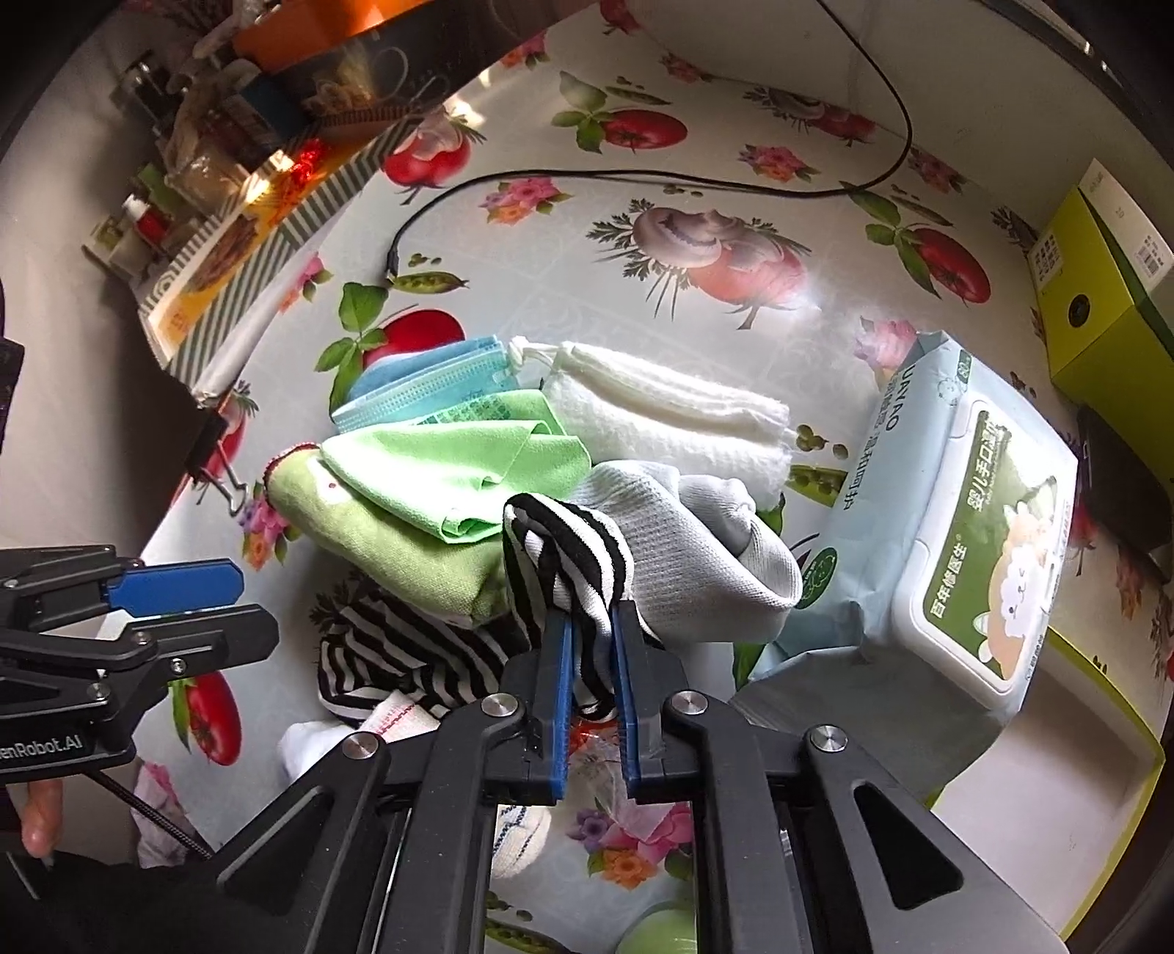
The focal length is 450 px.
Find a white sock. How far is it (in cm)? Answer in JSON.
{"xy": [715, 574], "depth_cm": 12.2}
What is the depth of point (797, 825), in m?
0.058
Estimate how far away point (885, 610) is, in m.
0.101
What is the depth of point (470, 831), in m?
0.049
